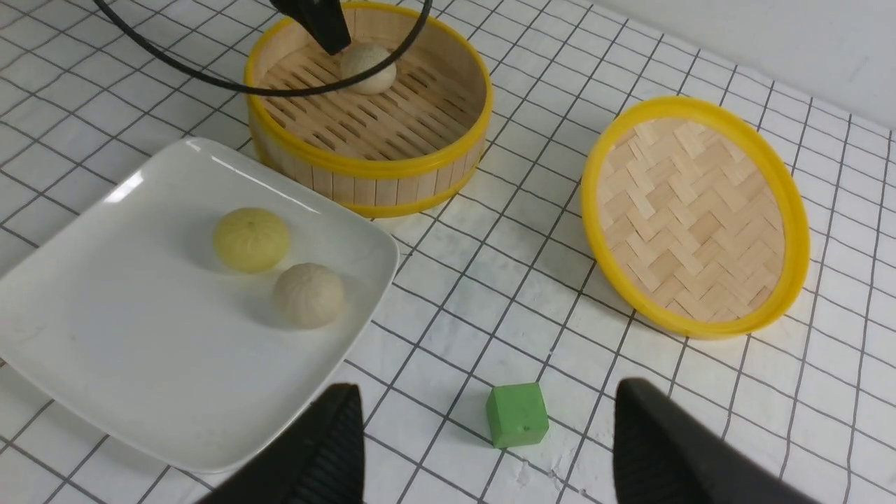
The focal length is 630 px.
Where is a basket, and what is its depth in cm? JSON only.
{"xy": [695, 214], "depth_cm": 59.3}
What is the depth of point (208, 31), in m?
0.69
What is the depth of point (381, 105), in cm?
62.2
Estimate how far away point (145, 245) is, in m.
0.52
